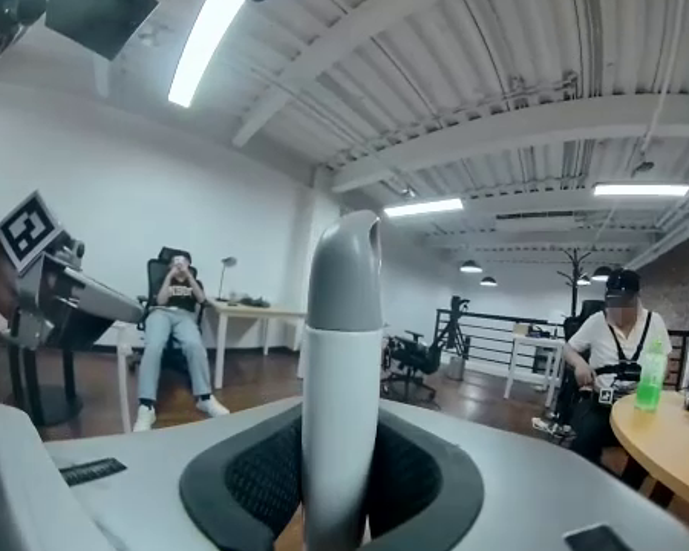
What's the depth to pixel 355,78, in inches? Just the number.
75.0
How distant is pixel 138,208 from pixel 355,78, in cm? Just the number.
279.3
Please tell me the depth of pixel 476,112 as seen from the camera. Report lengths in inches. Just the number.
80.2
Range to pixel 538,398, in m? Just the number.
2.323
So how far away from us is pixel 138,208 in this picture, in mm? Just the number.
2089
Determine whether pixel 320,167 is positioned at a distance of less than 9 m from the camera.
yes
